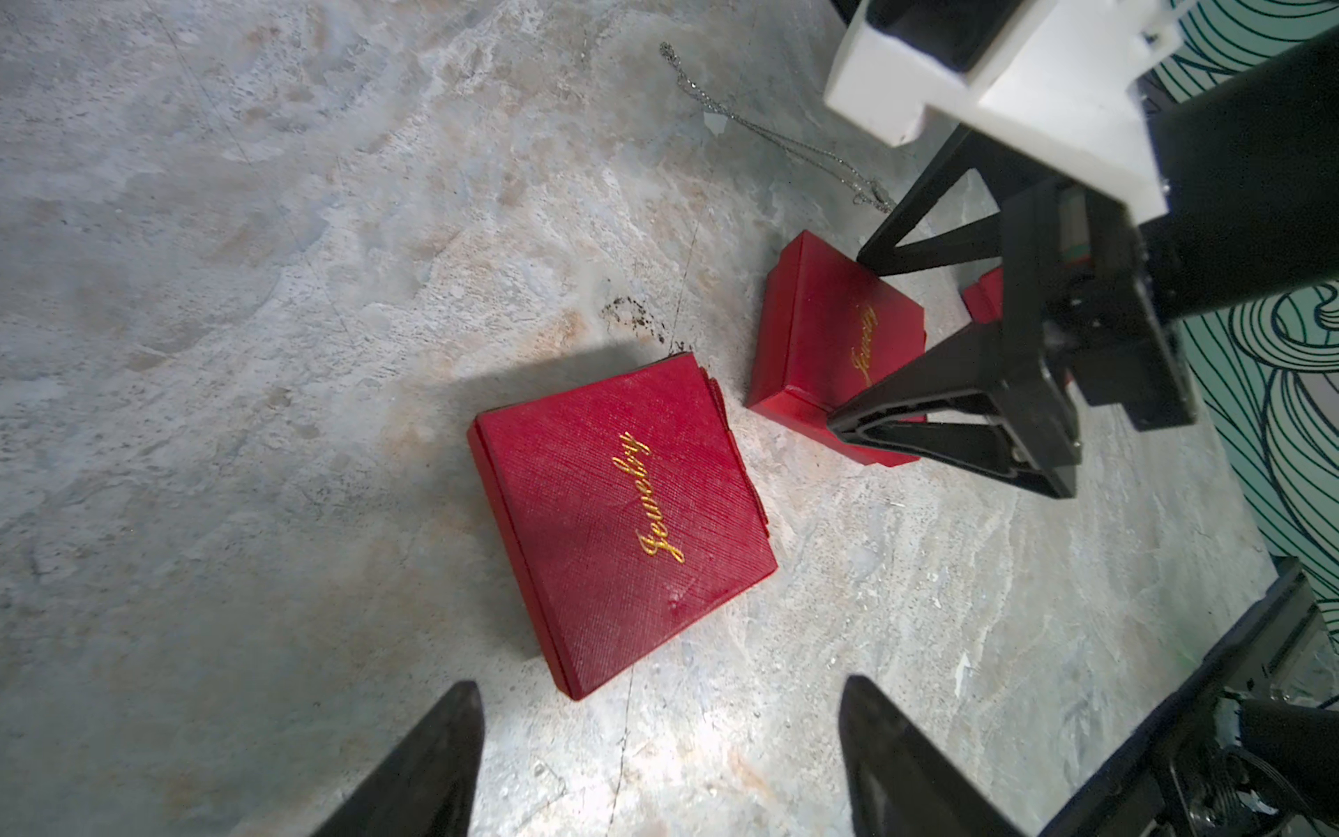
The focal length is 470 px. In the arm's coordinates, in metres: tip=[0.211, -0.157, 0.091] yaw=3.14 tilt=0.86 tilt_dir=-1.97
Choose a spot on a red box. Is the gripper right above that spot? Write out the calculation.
Red box: at (625, 503)
Where the gripper would land: (589, 658)
Gap right in the picture ≈ 0.010 m
Gap up in the picture ≈ 0.044 m
Picture right, in the arm's axes = (cos(yaw), sin(yaw)) = (cos(3.14), sin(3.14)) = (-1.000, 0.002)
Picture up, in the arm's axes = (-sin(yaw), cos(yaw)) = (-0.002, -1.000)
Move = gap right × picture right + gap up × picture up = 0.010 × (-1.000, 0.002) + 0.044 × (-0.002, -1.000) = (-0.010, -0.044) m
Target = tip + move = (0.211, -0.157) + (-0.010, -0.044) = (0.201, -0.201) m
Length of the move = √((-0.010)² + (-0.044)²) = 0.045 m
Lined up (within 0.02 m)? 0.045 ≥ 0.02, so no
